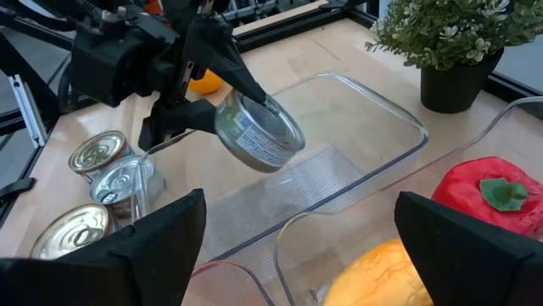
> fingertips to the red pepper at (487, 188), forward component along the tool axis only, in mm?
Around 82mm to go.
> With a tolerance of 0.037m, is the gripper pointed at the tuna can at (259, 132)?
Yep.
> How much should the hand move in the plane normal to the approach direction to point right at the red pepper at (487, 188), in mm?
Go 145mm right and 36mm down.
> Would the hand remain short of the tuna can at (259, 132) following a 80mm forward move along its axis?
Yep.
